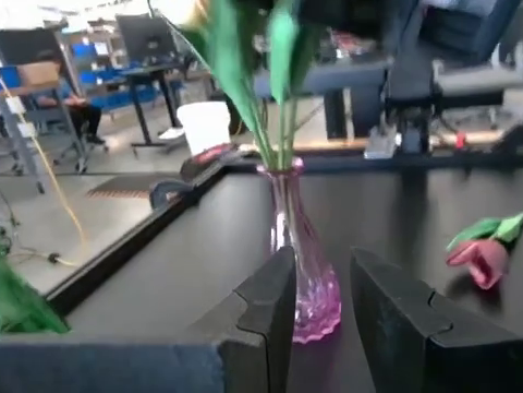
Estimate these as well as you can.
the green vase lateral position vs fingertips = 0.24 metres left
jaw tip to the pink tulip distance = 0.27 metres
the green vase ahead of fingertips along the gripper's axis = 0.14 metres
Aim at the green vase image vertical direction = Down
